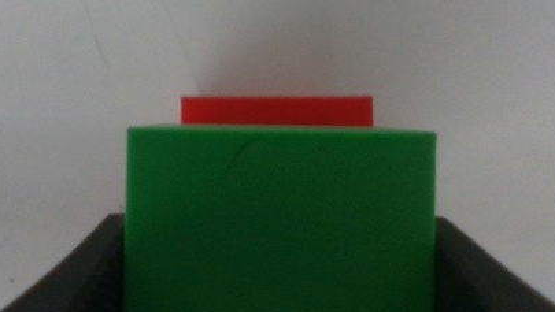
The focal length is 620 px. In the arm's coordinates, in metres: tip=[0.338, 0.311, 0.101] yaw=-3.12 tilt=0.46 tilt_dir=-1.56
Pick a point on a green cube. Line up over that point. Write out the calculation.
Green cube: pixel (280, 234)
Spot straight below the gripper: (270, 267)
Offset right in the picture ≈ 0.001 m
Offset up in the picture ≈ 0.007 m
Picture right, in the arm's axes = (cos(yaw), sin(yaw)) = (cos(-3.12), sin(-3.12)) = (-1.000, -0.022)
Picture up, in the arm's axes = (-sin(yaw), cos(yaw)) = (0.022, -1.000)
Move = offset right × picture right + offset up × picture up = 0.001 × (-1.000, -0.022) + 0.007 × (0.022, -1.000) = (-0.001, -0.007) m
New position = tip + move = (0.338, 0.311) + (-0.001, -0.007) = (0.337, 0.304) m
Distance to move = √((-0.001)² + (-0.007)²) = 0.007 m
Lined up to begin with (within 0.02 m)? 0.007 < 0.02, so yes
